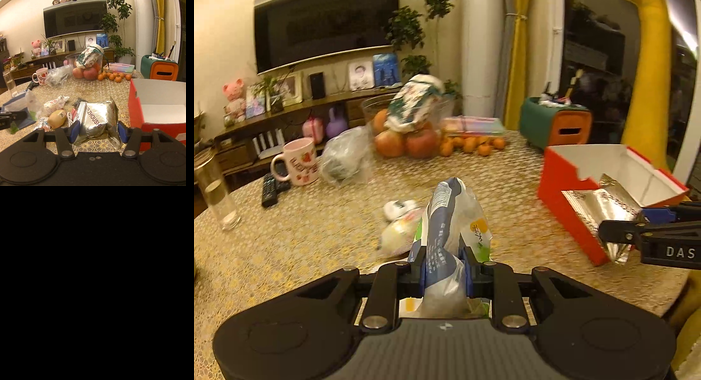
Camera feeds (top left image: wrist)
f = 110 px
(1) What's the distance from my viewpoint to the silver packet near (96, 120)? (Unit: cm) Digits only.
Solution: 12.8
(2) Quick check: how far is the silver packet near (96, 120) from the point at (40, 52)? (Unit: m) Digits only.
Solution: 2.290
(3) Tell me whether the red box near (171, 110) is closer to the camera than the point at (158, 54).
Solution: Yes
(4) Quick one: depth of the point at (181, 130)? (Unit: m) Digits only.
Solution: 0.159
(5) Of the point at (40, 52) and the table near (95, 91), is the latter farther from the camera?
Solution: No
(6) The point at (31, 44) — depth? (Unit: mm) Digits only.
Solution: 1842
